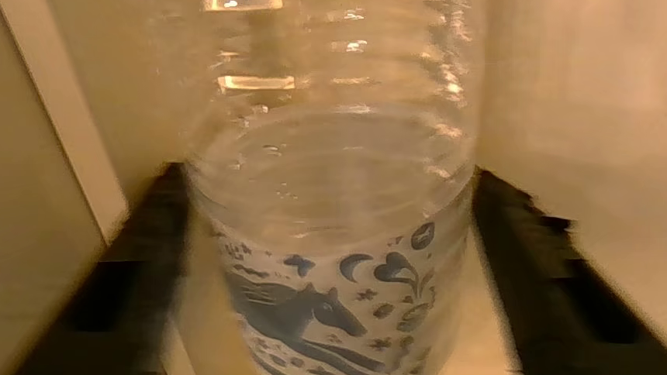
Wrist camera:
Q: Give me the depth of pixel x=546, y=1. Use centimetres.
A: 12.7 centimetres
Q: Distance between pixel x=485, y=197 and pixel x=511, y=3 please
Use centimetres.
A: 4.8 centimetres
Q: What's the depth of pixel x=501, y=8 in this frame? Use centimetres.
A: 12.8 centimetres
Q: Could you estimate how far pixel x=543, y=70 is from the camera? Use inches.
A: 5.4 inches
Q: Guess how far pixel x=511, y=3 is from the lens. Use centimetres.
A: 12.8 centimetres
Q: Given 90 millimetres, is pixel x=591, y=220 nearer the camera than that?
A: no
